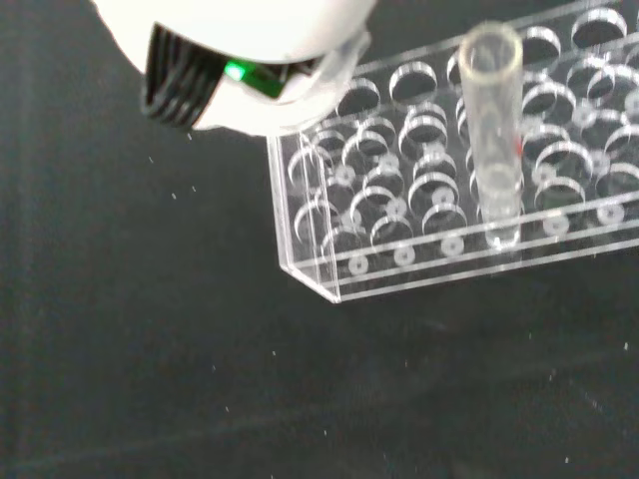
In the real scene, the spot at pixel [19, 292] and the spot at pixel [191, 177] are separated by 12 centimeters, point to point.
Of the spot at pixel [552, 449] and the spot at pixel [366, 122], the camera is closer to the spot at pixel [552, 449].
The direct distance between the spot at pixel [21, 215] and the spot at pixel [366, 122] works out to 22 centimeters.
